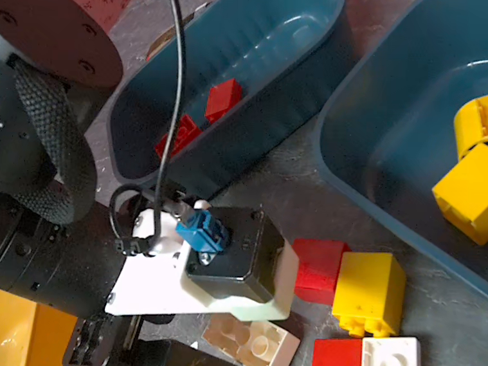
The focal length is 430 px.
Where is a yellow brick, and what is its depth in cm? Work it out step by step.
Location: (368, 305)
Endpoints: (336, 291), (402, 298)
Apparent span = √((402 - 336)² + (298 - 291)²) = 66 px
Real span ≈ 3.9 cm
Depth = focal length × real span / apparent span = 430 × 3.9 / 66 = 25.4 cm
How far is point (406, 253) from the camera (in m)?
0.285
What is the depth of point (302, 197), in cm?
35.2
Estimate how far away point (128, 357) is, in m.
0.223
